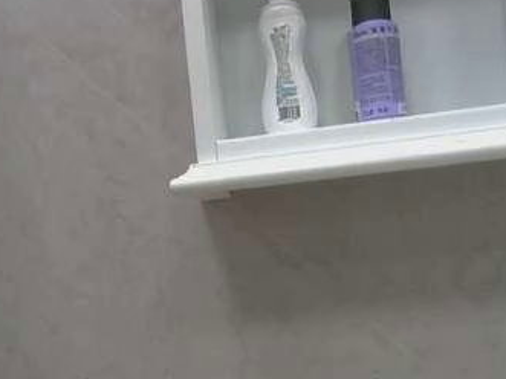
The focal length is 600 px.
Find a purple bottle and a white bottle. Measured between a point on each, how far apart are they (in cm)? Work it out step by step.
Purple bottle: pixel (373, 38), depth ≈ 52.2 cm
White bottle: pixel (288, 93), depth ≈ 53.2 cm
Gap in the image plane ≈ 8.7 cm
Depth gap = 53.2 - 52.2 = 1.0 cm
Total distance = sqrt(gap in the image plane^2 + depth gap^2) = sqrt(8.7^2 + 1.0^2) = 8.8 cm
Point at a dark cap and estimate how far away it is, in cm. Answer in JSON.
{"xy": [370, 5], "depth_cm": 52.5}
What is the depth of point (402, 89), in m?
0.531
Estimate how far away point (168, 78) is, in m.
0.619
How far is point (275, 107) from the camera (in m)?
0.537
